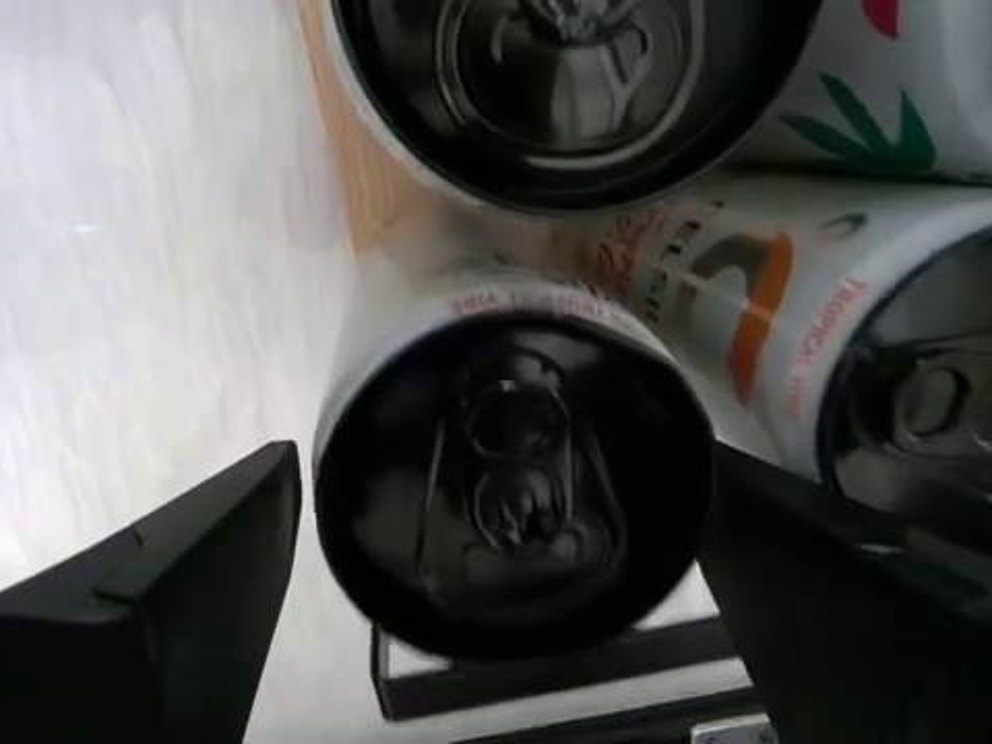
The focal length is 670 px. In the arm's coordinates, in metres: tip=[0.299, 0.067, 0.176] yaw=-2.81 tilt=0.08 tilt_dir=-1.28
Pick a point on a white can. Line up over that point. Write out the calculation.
White can: pixel (939, 89)
Where the gripper would land: (490, 487)
Gap right in the picture ≈ 0.057 m
Gap up in the picture ≈ 0.060 m
Picture right, in the arm's axes = (cos(yaw), sin(yaw)) = (cos(-2.81), sin(-2.81)) = (-0.946, -0.326)
Picture up, in the arm's axes = (-sin(yaw), cos(yaw)) = (0.326, -0.946)
Move = gap right × picture right + gap up × picture up = 0.057 × (-0.946, -0.326) + 0.060 × (0.326, -0.946) = (-0.034, -0.075) m
Goal = tip + move = (0.299, 0.067) + (-0.034, -0.075) = (0.265, -0.008) m
Length of the move = √((-0.034)² + (-0.075)²) = 0.082 m
Lined up before moving (within 0.02 m)? 0.082 ≥ 0.02, so no
